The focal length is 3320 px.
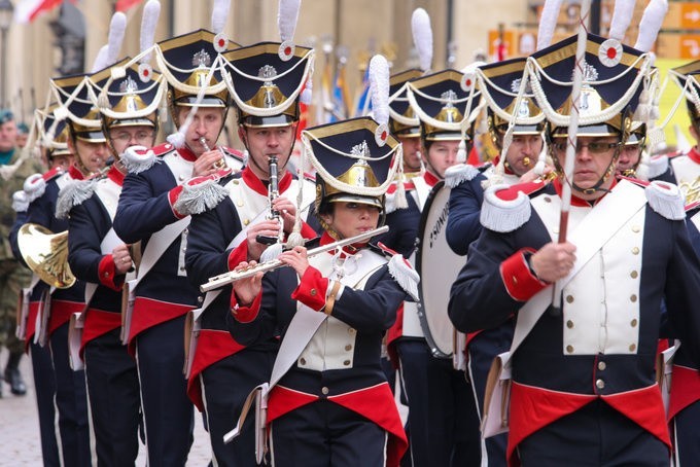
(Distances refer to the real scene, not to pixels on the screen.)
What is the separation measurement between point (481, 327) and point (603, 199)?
0.62 m

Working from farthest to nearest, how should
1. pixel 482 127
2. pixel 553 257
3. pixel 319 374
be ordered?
1. pixel 482 127
2. pixel 319 374
3. pixel 553 257

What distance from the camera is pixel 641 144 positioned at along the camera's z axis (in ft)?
43.8

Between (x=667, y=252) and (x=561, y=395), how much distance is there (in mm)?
622

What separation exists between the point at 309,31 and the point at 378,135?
5525 cm

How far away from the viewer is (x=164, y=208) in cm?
1517

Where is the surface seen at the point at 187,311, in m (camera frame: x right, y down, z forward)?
(-0.78, 0.37, 15.91)

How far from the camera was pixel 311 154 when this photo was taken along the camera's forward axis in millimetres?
13047

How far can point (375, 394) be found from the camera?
12.8 meters

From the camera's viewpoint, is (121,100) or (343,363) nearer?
(343,363)

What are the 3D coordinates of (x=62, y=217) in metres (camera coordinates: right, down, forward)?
(-1.53, -0.08, 17.67)

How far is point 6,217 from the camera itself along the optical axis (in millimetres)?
29328

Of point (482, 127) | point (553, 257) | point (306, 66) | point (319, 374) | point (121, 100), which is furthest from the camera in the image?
point (482, 127)

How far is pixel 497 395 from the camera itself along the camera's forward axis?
11.5 m

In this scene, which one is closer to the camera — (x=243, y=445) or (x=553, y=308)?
(x=553, y=308)

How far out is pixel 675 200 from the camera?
11.3 m

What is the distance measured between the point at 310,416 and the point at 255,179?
2209mm

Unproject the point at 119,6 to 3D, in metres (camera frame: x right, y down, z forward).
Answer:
(-3.58, -3.54, 51.69)

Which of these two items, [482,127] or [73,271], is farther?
[482,127]

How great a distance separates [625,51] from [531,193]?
1.95 ft

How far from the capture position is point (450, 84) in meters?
18.4

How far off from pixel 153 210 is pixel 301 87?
1046mm

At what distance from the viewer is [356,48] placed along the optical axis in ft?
223
